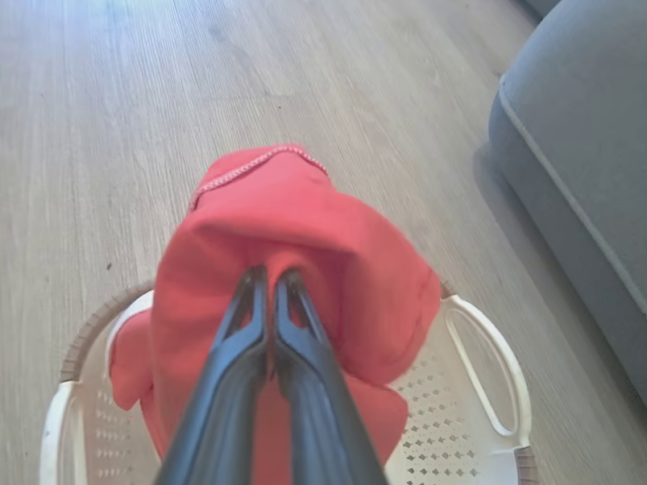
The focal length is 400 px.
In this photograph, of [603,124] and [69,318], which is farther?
[603,124]

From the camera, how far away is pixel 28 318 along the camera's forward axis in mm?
369

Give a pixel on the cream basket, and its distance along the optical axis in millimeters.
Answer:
[487, 371], 311 millimeters

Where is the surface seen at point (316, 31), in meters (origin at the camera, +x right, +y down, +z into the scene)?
(-0.015, -0.397, 0.725)

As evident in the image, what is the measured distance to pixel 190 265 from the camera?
10.6 centimetres

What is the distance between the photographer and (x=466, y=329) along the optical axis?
0.321 metres

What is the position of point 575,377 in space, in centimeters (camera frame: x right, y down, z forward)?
(31.0, 16.7, 51.6)

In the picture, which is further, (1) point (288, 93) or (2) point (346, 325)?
(1) point (288, 93)

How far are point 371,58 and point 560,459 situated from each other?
66.5 cm

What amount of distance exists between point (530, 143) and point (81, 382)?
54.8 centimetres

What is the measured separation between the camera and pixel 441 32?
2.743 feet

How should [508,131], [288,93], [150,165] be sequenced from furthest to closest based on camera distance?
1. [288,93]
2. [508,131]
3. [150,165]

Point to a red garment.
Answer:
(384, 286)

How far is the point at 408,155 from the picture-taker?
0.628 meters

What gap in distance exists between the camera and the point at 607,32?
422 millimetres

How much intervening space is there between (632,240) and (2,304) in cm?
66.0

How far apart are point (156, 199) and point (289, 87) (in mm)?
299

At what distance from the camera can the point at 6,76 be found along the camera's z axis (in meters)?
0.492

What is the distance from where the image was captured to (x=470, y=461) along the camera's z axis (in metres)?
0.317
